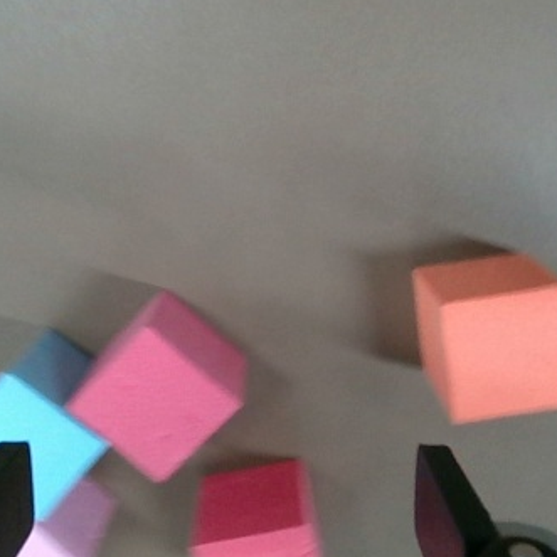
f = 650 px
the pale pink block at 63,546 forward separation from the fingertips along the gripper's pointing direction = 16 cm
the orange block at 492,315 forward separation from the fingertips along the gripper's pointing direction = 14 cm
the deep pink block at 160,391 forward separation from the fingertips along the gripper's pointing direction = 14 cm
the light blue block at 14,411 forward separation from the fingertips along the gripper's pointing direction = 14 cm
the pale pink block at 63,546 offset left or right of the fingertips = left by 9 cm
the light blue block at 14,411 side-to-side offset relative to the gripper = left by 11 cm
lateral correction for the orange block at 492,315 = right
Up/down to aim the gripper at the pale pink block at 63,546 (camera frame) = down
